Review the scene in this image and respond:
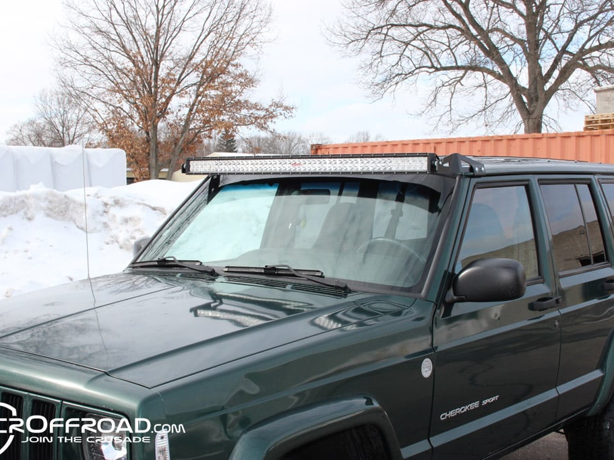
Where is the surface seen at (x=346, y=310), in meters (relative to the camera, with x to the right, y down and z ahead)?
(0.16, 0.32, 2.67)

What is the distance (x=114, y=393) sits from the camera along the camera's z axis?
1.95 meters

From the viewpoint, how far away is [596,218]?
405 centimetres

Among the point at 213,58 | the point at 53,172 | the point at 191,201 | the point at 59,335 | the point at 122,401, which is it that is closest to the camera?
the point at 122,401

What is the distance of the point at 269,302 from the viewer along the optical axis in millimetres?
2727

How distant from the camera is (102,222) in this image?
1362 centimetres

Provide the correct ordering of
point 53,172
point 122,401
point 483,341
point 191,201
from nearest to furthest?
point 122,401 < point 483,341 < point 191,201 < point 53,172

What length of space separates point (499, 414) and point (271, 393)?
4.46 feet

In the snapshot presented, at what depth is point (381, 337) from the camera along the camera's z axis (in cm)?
256

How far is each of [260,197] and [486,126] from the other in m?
29.3

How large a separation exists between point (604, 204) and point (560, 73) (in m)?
28.5

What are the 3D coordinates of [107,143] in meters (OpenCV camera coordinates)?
(-10.57, -4.57, 35.69)

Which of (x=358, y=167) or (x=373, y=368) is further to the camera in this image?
(x=358, y=167)

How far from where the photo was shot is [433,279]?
2.87 meters

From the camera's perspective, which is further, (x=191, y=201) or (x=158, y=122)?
(x=158, y=122)

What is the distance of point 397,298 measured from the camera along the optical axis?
112 inches

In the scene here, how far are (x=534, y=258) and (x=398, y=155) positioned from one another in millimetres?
974

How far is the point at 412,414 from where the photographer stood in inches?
102

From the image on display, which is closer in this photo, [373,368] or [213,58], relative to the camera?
[373,368]

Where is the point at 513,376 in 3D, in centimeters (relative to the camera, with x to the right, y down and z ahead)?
(97, 69, 313)

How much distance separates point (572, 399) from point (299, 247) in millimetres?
1671

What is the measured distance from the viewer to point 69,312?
2745mm

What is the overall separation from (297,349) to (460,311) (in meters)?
0.93
